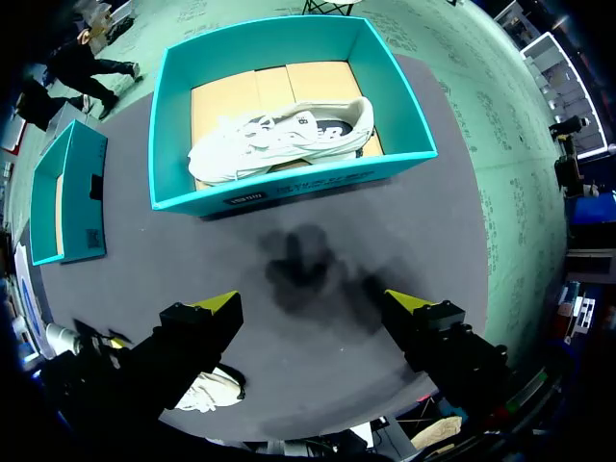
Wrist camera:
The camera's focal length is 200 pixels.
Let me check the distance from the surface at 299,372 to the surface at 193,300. I'd say 9.9 inches.
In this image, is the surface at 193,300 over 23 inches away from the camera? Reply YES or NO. NO
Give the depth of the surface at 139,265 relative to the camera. That's 11.8 inches.
